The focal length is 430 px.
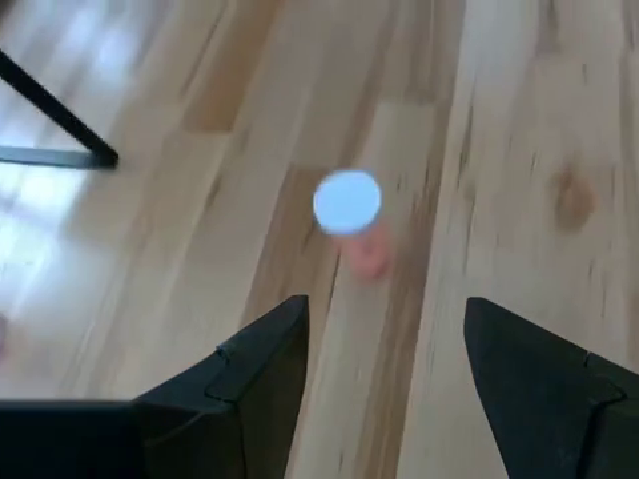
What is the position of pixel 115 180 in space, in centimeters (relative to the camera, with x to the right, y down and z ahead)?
(-12.9, -3.7, 28.4)

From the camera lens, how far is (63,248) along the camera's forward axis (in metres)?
0.271

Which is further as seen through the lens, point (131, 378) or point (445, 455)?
point (131, 378)

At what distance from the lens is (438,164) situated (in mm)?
231

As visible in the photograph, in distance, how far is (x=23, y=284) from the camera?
0.267 meters

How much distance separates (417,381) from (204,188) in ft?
0.537

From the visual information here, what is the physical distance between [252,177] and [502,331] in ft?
0.653

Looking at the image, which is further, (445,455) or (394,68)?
(394,68)

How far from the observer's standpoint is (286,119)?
27.0 cm

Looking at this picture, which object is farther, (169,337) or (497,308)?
(169,337)

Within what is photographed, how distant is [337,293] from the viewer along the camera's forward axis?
0.706 ft

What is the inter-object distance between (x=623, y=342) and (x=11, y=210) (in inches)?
14.03

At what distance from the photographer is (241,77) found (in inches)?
11.59

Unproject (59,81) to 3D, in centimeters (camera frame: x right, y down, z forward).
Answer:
(-19.4, -11.8, 33.8)

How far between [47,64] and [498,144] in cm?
34.2

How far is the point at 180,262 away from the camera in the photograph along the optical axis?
0.807ft

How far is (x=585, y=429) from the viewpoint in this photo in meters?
0.057

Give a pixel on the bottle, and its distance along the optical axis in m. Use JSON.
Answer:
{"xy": [353, 228], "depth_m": 0.159}
